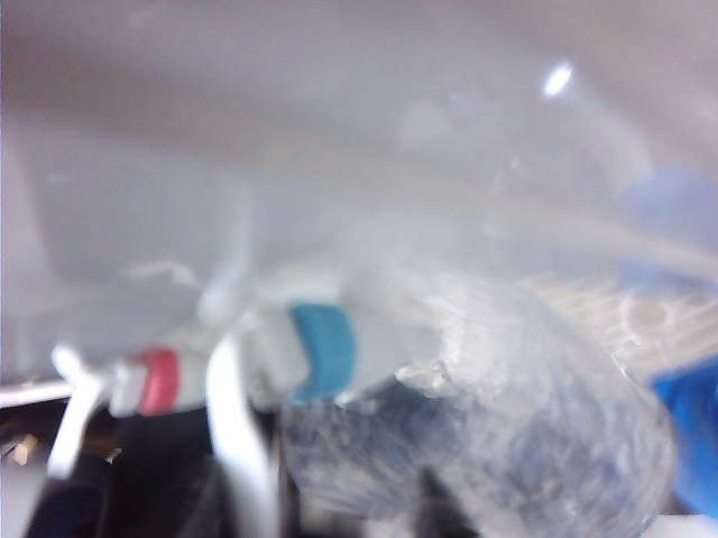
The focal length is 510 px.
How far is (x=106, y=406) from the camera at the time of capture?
18.5cm

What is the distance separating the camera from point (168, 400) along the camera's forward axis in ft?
0.617

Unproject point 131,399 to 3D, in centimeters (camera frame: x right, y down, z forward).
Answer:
(-8.4, 4.8, 18.5)

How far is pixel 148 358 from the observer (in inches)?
7.29

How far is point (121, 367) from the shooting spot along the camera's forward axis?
0.180 m

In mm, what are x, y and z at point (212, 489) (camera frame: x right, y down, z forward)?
(-26, 38, 87)

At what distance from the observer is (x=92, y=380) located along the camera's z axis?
0.175 m

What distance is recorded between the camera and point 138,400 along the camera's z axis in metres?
0.186

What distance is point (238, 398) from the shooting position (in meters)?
0.087

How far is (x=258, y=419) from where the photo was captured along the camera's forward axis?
86 mm

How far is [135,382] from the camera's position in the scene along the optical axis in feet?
0.596
